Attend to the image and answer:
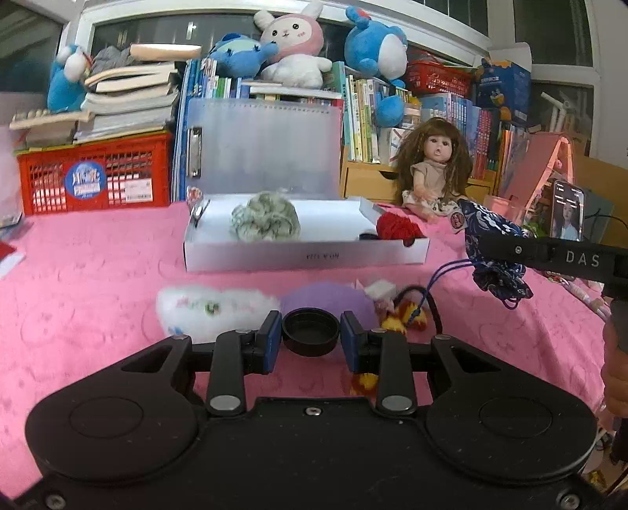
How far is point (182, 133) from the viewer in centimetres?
50.3

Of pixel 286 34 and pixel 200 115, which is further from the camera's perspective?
pixel 286 34

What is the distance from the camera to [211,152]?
0.524m

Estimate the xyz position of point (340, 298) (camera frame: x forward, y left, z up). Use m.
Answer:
(0.216, -0.020, -0.038)

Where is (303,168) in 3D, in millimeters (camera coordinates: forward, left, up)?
(602, 20, 166)

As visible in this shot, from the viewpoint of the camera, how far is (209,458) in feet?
0.136

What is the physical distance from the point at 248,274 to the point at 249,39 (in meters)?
0.583

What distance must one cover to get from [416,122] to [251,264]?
0.579 m

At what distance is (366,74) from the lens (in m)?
0.626

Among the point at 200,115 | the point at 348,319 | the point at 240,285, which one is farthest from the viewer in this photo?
the point at 200,115

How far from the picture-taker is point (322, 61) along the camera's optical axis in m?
0.603

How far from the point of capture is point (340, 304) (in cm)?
21.1

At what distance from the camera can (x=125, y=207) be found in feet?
1.644

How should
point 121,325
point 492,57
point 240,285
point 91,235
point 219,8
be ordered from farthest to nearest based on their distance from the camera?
point 492,57, point 219,8, point 91,235, point 240,285, point 121,325

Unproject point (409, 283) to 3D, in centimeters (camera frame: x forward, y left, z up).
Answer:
(32.3, -11.2, -4.3)

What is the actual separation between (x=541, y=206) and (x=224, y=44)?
0.748 metres

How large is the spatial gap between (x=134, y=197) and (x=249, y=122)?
0.276 meters

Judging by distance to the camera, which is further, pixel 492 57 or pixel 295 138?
pixel 492 57

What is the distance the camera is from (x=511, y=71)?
2.056 feet

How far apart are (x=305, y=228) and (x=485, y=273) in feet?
1.006

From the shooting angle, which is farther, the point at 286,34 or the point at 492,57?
the point at 492,57

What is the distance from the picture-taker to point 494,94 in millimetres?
707

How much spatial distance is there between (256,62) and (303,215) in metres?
0.369
